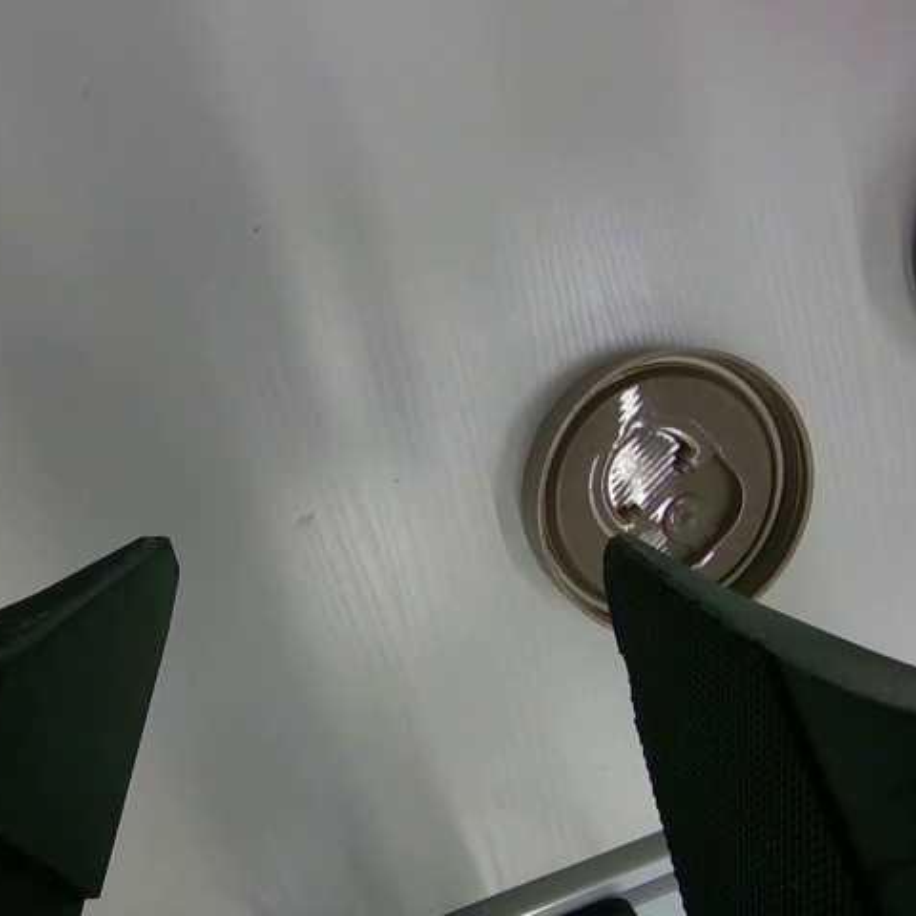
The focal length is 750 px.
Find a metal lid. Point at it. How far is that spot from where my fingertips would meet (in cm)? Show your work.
Where the fingertips would meet: pixel (382, 555), depth ~ 14.9 cm
Metal lid: pixel (676, 449), depth ~ 29.6 cm
Forward = object depth - fingertip depth = 29.6 - 14.9 = 14.7 cm
Right of the fingertips ~ 11.8 cm
Down from the fingertips ~ -2.3 cm
Total distance = sqrt(forward**2 + right**2 + down**2) = sqrt(14.7**2 + 11.8**2 + (-2.3)**2) = 19.0 cm
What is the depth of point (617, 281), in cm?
28.4
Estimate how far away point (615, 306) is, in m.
0.286
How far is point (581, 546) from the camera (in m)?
0.296
